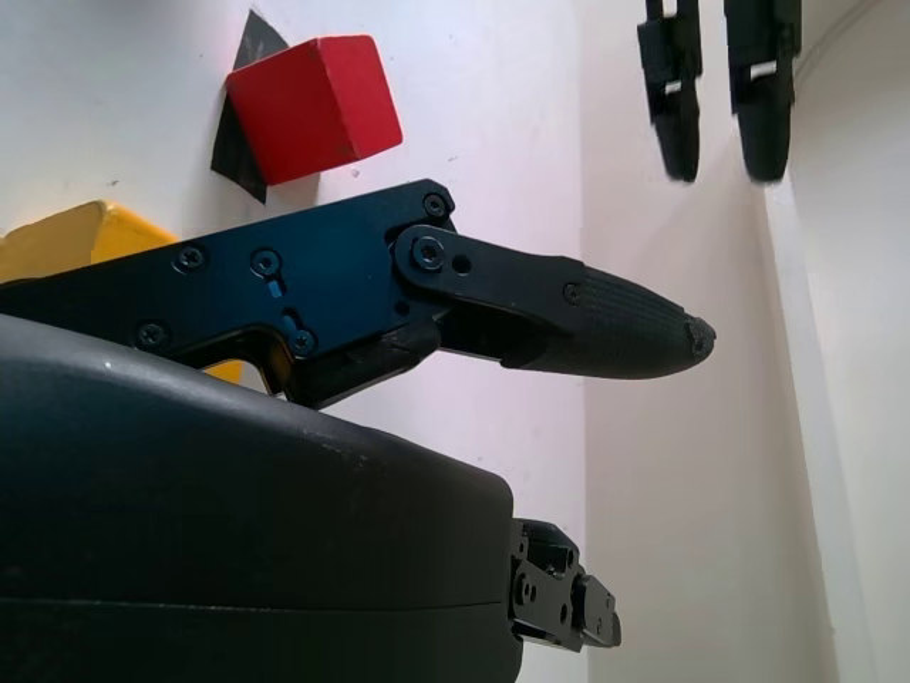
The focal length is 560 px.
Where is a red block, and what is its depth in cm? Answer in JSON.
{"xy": [314, 106], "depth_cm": 21.1}
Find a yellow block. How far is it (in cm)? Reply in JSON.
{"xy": [100, 231], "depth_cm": 13.3}
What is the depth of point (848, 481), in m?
0.523
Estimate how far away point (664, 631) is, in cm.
50.9
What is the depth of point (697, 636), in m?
0.497
